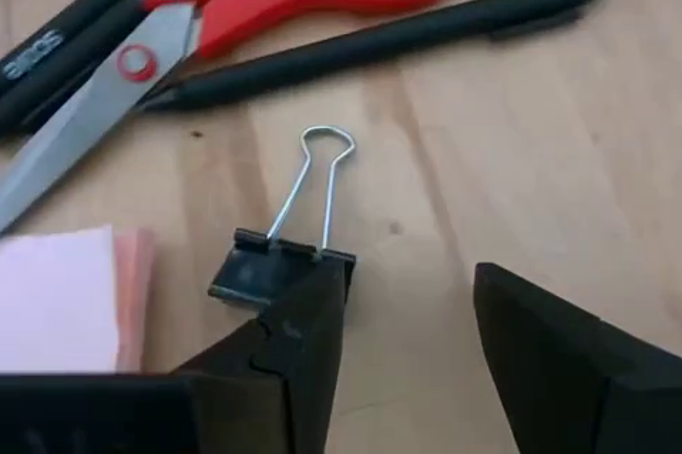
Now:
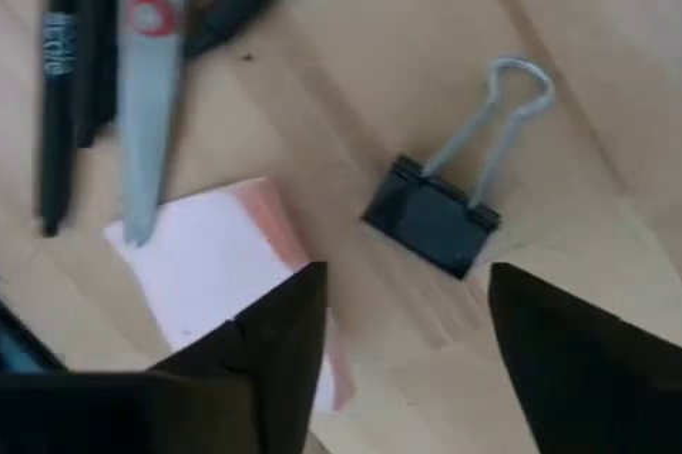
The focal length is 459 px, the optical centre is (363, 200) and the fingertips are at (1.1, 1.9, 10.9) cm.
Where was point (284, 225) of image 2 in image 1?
[139, 287]
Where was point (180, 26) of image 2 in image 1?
[153, 82]
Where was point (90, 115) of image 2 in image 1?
[7, 119]
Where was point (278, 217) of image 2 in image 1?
[139, 277]
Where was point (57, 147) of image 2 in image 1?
out of view
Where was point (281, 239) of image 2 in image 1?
[128, 302]
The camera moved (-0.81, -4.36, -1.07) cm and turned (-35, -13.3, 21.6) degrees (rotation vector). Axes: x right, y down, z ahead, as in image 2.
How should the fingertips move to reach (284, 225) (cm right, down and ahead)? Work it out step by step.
Match in image 1: (139, 287)
Lens distortion: small
Corrected for the turn = (139, 287) rotated by (35, 13.3, -21.6) degrees = (248, 60)
Shift in y = 60 - 225 = -165 px
Pixels from centre = 60 - 200 = -140 px
Depth = (focal length × move down - pixels from centre × move ahead) / shift = (459 × (-4.36) - (-140) × (-1.07)) / (-165) = (-2001.24 - 149.8) / (-165) = -2151.04 / (-165) = 13.0 cm
Right of the camera = (x - centre x) × depth / focal length = (284 - 363) × 13.0 / 459 = -2.2 cm
Down from the camera = (y - centre y) × depth / focal length = (225 - 200) × 13.0 / 459 = 0.7 cm
From the fingertips = (right, down, depth) - fingertips = (-2.2, 0.7, 13.0) - (1.1, 1.9, 10.9) = (-3.3, -1.2, 2.1) cm
Would the fingertips close on that exact spot? no
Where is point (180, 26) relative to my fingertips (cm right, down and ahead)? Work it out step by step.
Match in image 1: (153, 82)
Lens distortion: small
Corrected for the turn = (153, 82) rotated by (35, 13.3, -21.6) degrees = (126, -176)
Shift in y = -176 - 26 = -202 px
Pixels from centre = -176 - 200 = -376 px
Depth = (focal length × move down - pixels from centre × move ahead) / shift = (459 × (-4.36) - (-376) × (-1.07)) / (-202) = (-2001.24 - 402.32) / (-202) = -2403.56 / (-202) = 11.9 cm
Right of the camera = (x - centre x) × depth / focal length = (180 - 363) × 11.9 / 459 = -4.7 cm
Down from the camera = (y - centre y) × depth / focal length = (26 - 200) × 11.9 / 459 = -4.5 cm
From the fingertips = (right, down, depth) - fingertips = (-4.7, -4.5, 11.9) - (1.1, 1.9, 10.9) = (-5.8, -6.4, 1.0) cm
Would the fingertips close on that exact spot? no
